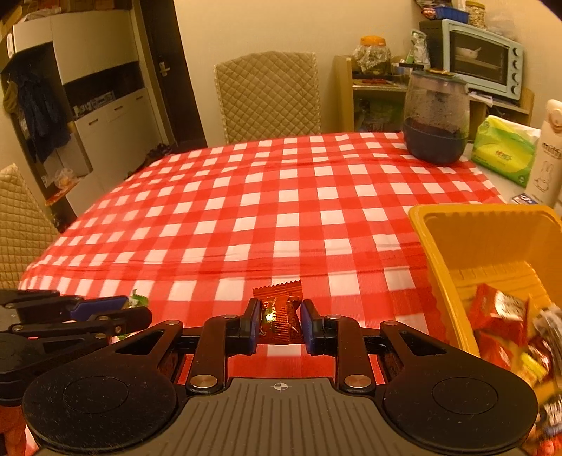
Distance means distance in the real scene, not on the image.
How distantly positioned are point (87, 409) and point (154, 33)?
3426mm

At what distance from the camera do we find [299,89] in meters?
0.95

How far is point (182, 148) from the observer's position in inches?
110.89

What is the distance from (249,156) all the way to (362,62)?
0.78 metres

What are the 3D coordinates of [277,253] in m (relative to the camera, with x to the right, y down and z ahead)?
(-0.002, 0.012, 0.281)

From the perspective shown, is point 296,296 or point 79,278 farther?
point 79,278

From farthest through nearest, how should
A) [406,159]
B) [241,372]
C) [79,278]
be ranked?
[406,159], [79,278], [241,372]

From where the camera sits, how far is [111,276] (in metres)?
0.29

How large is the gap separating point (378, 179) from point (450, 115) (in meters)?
0.17

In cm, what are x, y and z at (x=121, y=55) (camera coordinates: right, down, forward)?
(-164.7, -194.6, 183.8)

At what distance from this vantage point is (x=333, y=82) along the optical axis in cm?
107.1

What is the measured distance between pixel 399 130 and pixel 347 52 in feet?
1.54

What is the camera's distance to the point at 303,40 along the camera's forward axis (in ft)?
3.13

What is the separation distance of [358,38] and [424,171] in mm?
998

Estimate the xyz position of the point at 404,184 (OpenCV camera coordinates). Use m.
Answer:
(0.184, -0.086, 0.352)

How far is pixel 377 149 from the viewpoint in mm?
448

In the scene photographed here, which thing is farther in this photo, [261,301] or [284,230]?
[284,230]

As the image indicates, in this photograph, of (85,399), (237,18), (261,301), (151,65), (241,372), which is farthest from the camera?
(151,65)

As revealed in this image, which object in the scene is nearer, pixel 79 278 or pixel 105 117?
pixel 79 278

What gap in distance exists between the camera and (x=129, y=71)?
2077 millimetres

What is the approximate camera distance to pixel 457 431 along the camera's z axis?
1.32 inches

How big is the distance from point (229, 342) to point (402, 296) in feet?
0.61

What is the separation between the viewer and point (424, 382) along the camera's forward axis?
5.2 cm
